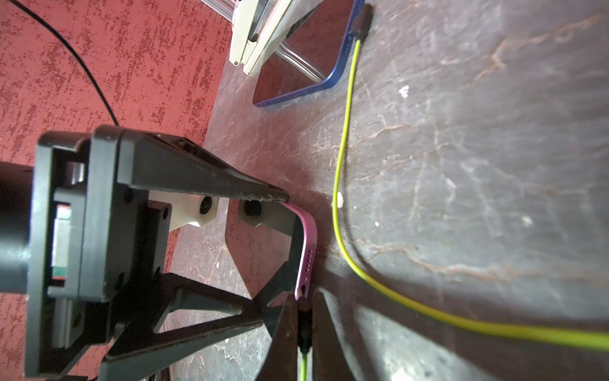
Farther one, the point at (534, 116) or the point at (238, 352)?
the point at (238, 352)
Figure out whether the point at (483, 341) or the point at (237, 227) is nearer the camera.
the point at (483, 341)
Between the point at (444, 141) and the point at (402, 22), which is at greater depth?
the point at (402, 22)
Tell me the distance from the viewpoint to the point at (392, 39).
11.6 cm
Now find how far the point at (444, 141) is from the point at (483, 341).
6.1 cm
